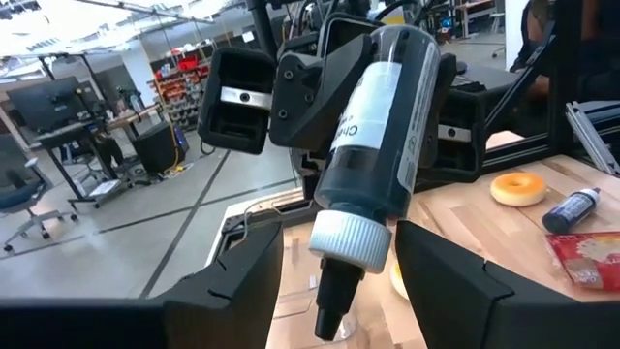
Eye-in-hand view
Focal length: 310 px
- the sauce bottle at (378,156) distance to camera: 10.2cm
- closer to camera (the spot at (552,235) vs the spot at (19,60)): the spot at (552,235)
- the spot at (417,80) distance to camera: 11.2cm
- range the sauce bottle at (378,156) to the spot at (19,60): 617.5cm
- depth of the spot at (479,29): 488.5cm
